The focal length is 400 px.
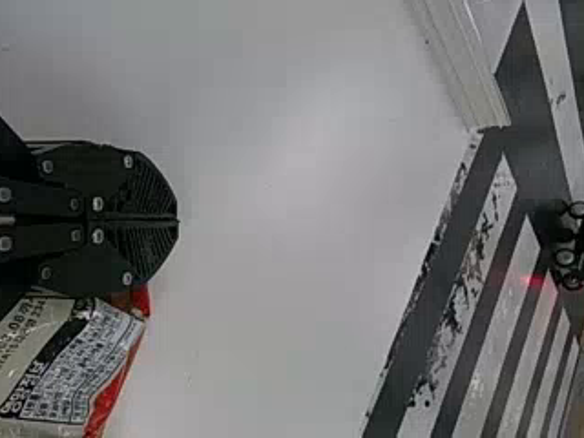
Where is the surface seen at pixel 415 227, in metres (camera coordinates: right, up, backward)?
(0.126, -0.008, -0.402)

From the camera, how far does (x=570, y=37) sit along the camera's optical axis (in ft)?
10.364

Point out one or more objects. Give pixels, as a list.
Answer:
- snack bag (57, 365)

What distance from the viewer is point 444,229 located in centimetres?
206.5

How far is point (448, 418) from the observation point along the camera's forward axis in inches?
95.08

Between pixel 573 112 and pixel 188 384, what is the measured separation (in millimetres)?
4333

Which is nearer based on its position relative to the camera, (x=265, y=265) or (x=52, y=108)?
(x=52, y=108)

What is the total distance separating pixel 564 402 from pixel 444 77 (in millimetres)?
5981

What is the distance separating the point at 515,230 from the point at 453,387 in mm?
1212

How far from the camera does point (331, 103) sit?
12.01 inches

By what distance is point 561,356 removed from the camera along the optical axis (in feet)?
14.289

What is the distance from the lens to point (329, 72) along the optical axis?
11.77 inches

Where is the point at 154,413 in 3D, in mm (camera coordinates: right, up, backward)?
(-81, -115, -235)

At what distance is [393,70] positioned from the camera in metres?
0.352

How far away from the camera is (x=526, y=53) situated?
8.426ft

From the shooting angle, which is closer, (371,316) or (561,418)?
(371,316)

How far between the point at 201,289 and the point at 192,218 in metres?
0.046

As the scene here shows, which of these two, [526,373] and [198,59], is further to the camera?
[526,373]
